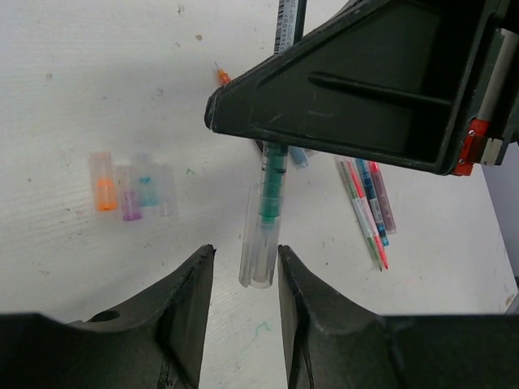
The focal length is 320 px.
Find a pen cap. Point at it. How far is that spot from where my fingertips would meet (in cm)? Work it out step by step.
Where the fingertips would meet: at (247, 249), depth ≈ 14.8 cm
Pen cap: at (100, 161), depth ≈ 21.9 cm
Ahead = object depth − fingertip depth = 21.9 − 14.8 = 7.1 cm
Right of the fingertips ≈ -10.6 cm
Down from the fingertips ≈ -4.9 cm
Straight-line distance = √(ahead² + right² + down²) = √(7.1² + (-10.6)² + (-4.9)²) = 13.7 cm
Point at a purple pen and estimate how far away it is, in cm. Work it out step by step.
Position in the image: (126, 173)
Opposite edges: (125, 165), (133, 220)
Span in the image = √((133 − 125)² + (220 − 165)²) = 56 px
True span ≈ 4.0 cm
Distance from the camera = focal length × true span ÷ span in the image = 320 × 4.0 ÷ 56 = 22.9 cm
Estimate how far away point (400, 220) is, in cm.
41.6
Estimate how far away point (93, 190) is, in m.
0.21
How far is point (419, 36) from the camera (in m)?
0.11
